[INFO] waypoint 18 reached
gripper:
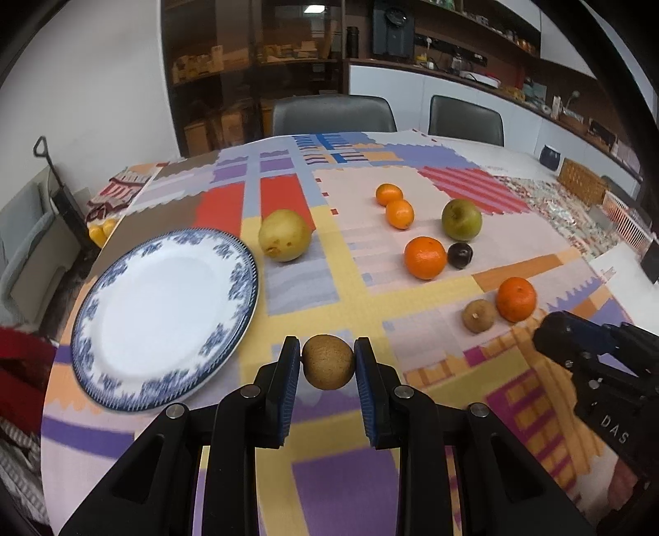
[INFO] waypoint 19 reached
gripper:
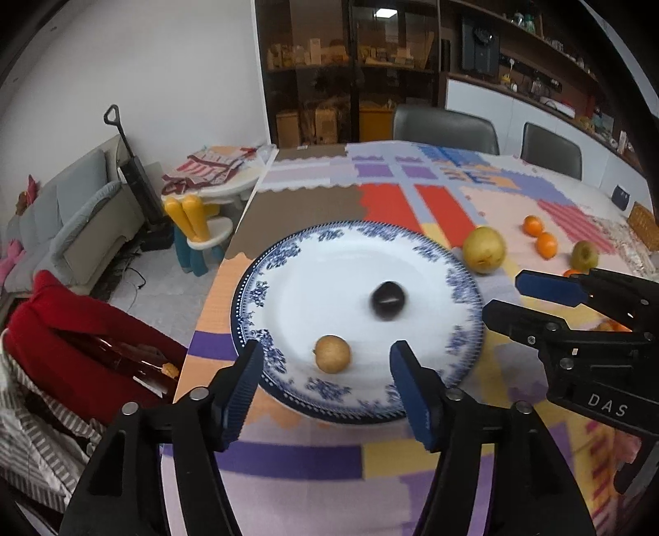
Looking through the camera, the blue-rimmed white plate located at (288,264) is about 24.7 cm away.
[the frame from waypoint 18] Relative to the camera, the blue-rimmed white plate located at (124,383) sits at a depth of 13.6 cm.
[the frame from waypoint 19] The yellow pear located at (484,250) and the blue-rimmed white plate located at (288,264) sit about 19.3 cm from each other.
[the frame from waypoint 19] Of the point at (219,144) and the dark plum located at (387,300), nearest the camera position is the dark plum located at (387,300).
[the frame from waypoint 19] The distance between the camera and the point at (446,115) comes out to 55.4 cm.
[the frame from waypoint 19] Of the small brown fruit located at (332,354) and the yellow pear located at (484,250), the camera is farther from the yellow pear.
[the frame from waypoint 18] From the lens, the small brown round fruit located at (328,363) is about 10.6 cm away.
